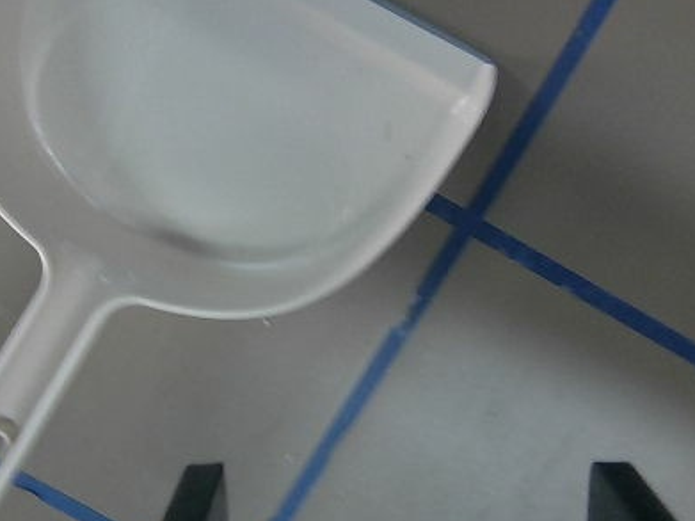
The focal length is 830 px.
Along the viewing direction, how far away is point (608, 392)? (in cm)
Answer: 41 centimeters
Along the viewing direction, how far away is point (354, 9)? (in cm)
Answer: 39 centimeters
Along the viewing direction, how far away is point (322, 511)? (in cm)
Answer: 43 centimeters
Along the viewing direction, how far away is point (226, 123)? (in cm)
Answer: 40 centimeters
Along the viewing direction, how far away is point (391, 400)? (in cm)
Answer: 42 centimeters
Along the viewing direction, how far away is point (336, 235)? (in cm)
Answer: 40 centimeters
